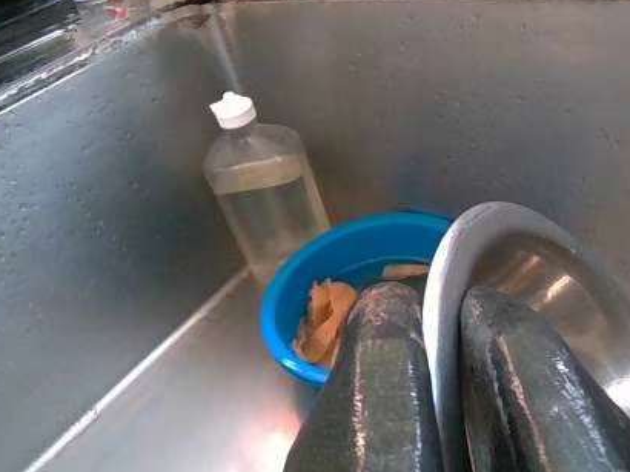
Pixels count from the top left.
Question: Is pixel <489, 0> nearer the camera than pixel <315, 222>, or is it the reverse?
Answer: pixel <489, 0>

Question: From this vantage point, how far off is pixel <231, 237>? Use millimeters. Just the number.
Answer: 534

Question: For the log: distance between pixel <315, 222> and pixel <489, 0>? Use millimeters. Just the number.
Answer: 232

Question: Compute the depth of pixel <232, 216> in camera coordinates. Use millimeters. Just the number.
Answer: 502

Question: Along the viewing direction, how far away is pixel <407, 303>? Use millimeters. Just the number.
Answer: 82

Question: What's the depth to pixel <85, 229>? Use millimeters. Just the number.
Answer: 440

